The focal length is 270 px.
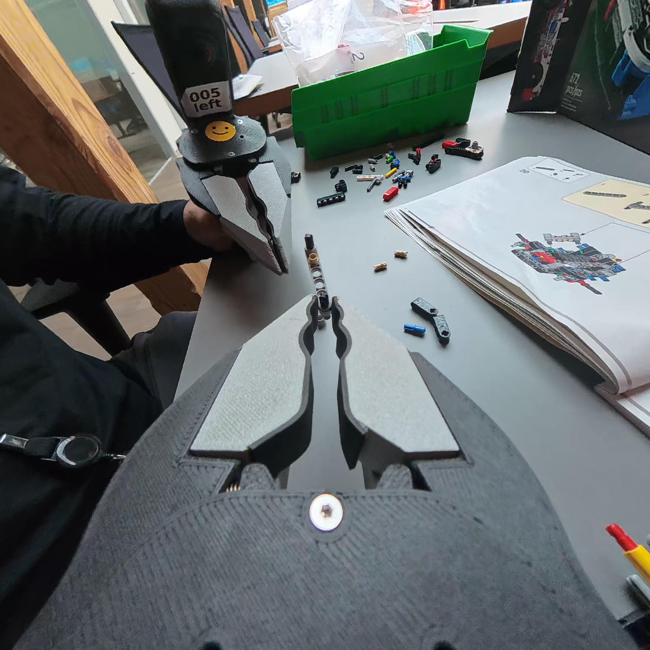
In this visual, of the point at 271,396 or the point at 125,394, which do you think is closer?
the point at 271,396

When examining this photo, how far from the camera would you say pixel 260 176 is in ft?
0.755

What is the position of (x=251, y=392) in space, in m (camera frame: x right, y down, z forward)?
(-0.021, 0.020, 0.079)

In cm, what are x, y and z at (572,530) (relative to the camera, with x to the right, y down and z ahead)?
(11.1, 9.3, 12.3)

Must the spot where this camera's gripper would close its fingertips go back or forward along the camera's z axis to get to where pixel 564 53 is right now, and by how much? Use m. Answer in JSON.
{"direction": "forward", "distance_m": 0.207}

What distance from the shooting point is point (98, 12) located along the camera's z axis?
115.19 inches

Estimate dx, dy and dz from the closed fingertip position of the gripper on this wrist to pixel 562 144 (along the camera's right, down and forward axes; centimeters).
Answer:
(29.5, -21.1, 18.6)

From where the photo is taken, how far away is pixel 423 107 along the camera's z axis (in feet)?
1.398

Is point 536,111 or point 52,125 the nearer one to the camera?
point 536,111

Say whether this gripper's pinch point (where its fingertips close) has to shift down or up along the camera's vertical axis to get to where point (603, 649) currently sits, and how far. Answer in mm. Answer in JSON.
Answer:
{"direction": "down", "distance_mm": 60}

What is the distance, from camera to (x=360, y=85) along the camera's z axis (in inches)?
15.78

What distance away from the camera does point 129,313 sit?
5.117 ft

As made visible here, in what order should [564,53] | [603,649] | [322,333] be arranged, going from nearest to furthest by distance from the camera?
[603,649] → [322,333] → [564,53]

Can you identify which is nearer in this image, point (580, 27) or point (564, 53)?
point (580, 27)

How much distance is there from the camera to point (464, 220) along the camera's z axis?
10.98 inches

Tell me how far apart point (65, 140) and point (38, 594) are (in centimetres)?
84.4

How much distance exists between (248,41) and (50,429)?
3077mm

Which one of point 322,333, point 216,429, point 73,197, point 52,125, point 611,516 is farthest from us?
point 52,125

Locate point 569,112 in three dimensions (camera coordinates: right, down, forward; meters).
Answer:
(0.338, -0.294, 0.377)

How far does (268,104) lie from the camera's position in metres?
0.575

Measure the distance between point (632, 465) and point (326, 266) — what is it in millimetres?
250

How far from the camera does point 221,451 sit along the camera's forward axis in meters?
0.064

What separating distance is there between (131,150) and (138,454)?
203.23 inches

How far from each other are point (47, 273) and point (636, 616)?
0.548 m

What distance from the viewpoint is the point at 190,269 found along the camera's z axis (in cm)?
96.5

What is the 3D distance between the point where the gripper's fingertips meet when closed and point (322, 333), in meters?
0.079

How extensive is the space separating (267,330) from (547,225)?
0.922 ft
